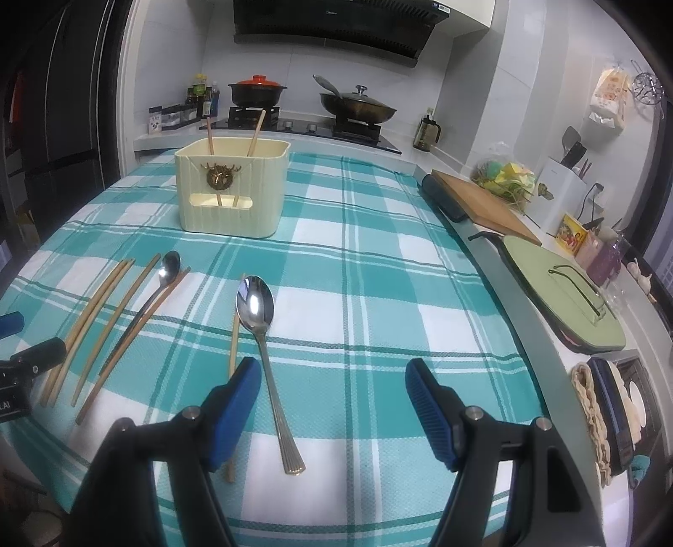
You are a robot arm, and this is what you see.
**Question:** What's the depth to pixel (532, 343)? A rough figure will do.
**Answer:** Around 26 cm.

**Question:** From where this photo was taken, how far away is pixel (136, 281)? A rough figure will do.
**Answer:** Around 26 cm.

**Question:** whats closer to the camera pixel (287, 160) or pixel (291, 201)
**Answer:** Pixel (287, 160).

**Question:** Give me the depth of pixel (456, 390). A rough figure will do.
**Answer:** Around 24 cm.

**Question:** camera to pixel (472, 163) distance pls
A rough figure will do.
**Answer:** Around 80 cm.

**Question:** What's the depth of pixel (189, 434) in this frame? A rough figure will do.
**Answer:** Around 6 cm.

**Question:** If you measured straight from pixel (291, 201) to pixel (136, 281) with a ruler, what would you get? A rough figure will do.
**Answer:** Around 32 cm.

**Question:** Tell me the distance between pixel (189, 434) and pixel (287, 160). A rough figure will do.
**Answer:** Around 37 cm.

